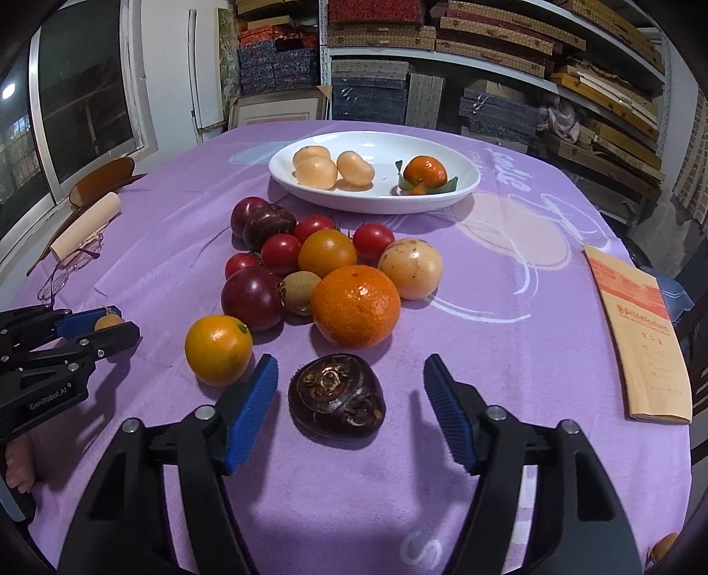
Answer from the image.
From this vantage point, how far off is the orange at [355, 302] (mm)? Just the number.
132
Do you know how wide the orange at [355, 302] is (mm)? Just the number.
46
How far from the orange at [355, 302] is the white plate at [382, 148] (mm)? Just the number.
348
